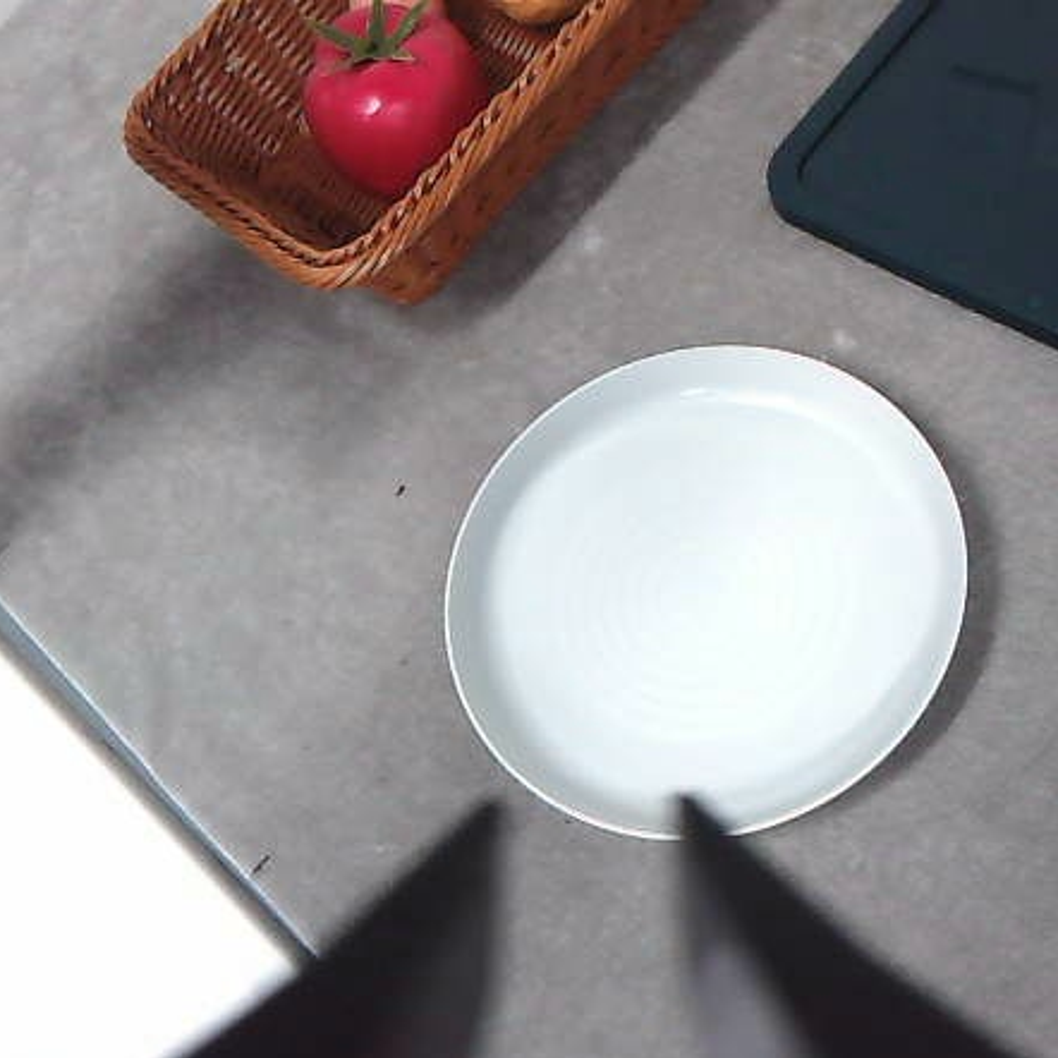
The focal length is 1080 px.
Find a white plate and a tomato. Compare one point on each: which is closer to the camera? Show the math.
White plate: at (704, 573), depth ≈ 39.1 cm
Tomato: at (398, 82), depth ≈ 45.0 cm
Depths: 39.1 < 45.0
Closer to the camera: white plate
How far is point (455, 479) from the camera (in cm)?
44.7
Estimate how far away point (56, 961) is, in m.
0.415
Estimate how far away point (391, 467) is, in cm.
46.1
